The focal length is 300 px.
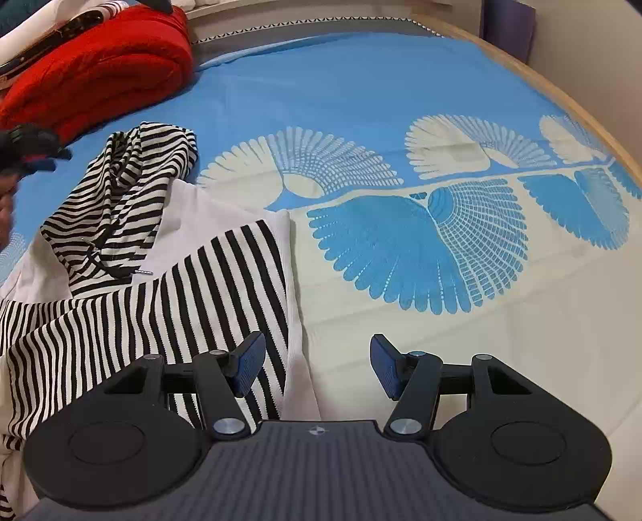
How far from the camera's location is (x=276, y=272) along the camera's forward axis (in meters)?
0.259

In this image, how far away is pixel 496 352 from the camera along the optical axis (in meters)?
0.225

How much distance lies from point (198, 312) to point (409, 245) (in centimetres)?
21.0

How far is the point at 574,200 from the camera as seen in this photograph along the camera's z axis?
319mm

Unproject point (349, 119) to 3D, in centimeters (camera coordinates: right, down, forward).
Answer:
(4.5, -22.8, 42.0)

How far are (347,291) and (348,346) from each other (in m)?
0.052

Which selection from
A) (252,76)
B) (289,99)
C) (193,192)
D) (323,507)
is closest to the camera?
(323,507)

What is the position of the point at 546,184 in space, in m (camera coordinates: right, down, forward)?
(0.331, -0.123, 0.335)

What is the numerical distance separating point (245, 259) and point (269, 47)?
68.0 centimetres

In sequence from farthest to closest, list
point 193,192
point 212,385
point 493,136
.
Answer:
point 493,136, point 193,192, point 212,385

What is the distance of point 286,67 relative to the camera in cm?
56.1

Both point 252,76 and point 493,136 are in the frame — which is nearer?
point 493,136

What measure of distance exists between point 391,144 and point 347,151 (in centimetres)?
6.6

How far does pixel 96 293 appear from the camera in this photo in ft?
0.921

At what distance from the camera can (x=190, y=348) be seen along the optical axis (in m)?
0.230

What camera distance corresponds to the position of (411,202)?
323 mm

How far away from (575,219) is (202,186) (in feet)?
1.675

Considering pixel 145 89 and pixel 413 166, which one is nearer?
pixel 413 166

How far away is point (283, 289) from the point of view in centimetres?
25.2

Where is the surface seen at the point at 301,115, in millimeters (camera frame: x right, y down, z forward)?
(-30, -244, 434)

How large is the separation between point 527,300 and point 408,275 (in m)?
0.130

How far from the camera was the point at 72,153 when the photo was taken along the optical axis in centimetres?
48.0

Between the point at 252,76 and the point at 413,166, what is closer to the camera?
the point at 413,166
